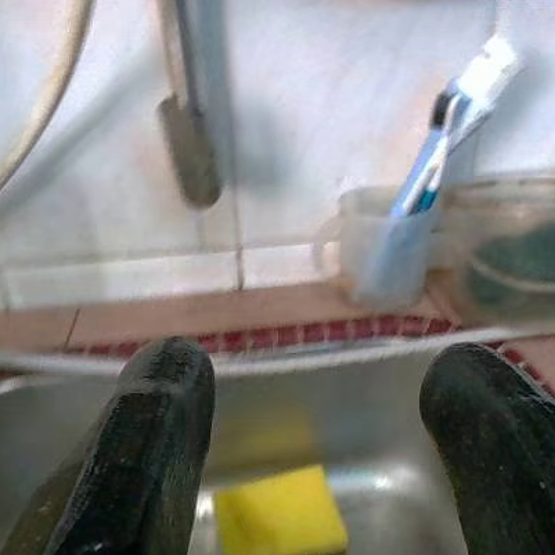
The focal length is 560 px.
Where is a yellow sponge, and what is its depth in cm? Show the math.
Location: (281, 518)
Endpoints: (219, 536), (336, 507)
Size in the image = sqrt((336 - 219)^2 + (536 - 507)^2) = 121 px
Actual size ≈ 9.2 cm
Distance = focal length * actual size / size in the image = 560 * 9.2 / 121 = 42.6 cm
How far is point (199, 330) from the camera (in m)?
0.415
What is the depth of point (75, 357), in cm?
38.5
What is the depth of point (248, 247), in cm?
44.9
